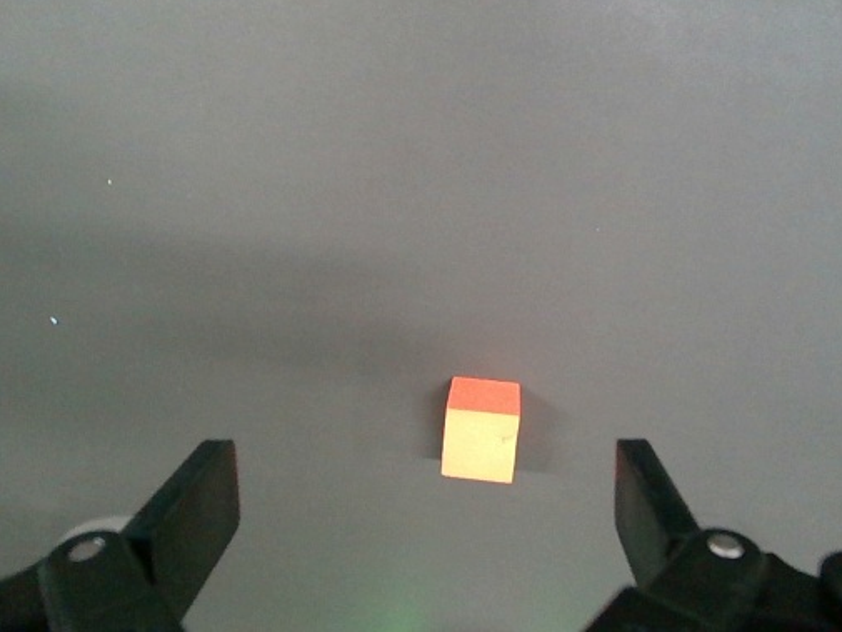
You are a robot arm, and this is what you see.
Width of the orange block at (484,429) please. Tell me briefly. About 60 millimeters, judging by the image.
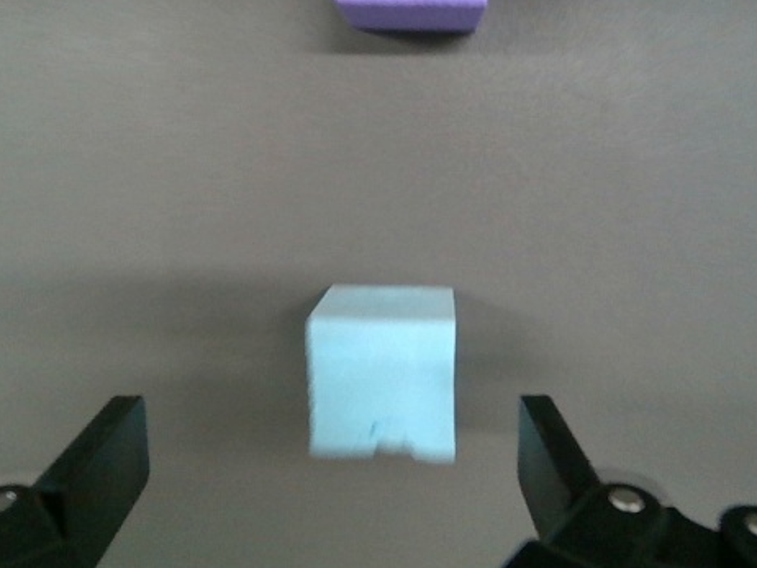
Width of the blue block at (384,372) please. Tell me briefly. About 58 millimeters, judging by the image.
